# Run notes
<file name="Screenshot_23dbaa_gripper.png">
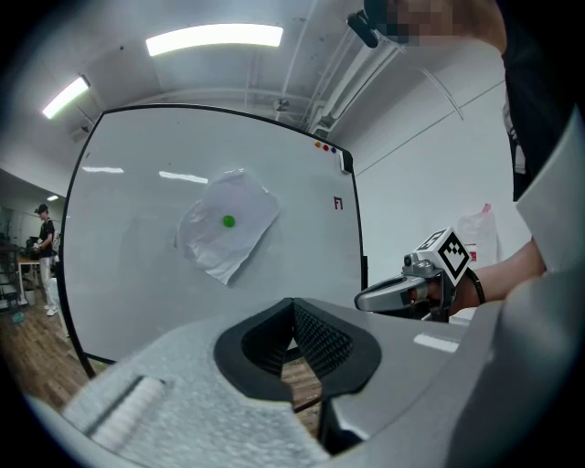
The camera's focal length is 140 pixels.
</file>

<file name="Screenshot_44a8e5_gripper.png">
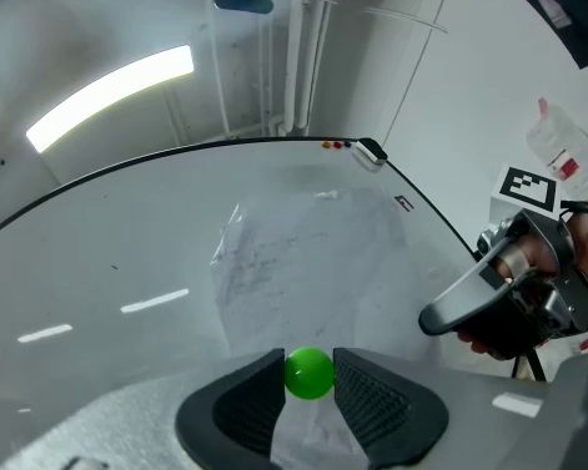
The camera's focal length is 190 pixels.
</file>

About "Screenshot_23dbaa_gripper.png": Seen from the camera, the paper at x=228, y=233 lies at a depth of 0.373m.
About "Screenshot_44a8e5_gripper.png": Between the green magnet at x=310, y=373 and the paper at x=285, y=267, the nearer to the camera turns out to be the green magnet.
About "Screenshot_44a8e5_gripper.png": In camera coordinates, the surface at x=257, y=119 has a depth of 2.310m.
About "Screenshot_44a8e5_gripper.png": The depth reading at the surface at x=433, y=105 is 1.106m.
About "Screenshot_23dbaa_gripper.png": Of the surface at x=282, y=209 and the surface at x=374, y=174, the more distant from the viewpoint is the surface at x=374, y=174.
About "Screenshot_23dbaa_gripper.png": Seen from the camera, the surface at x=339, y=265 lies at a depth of 0.559m.
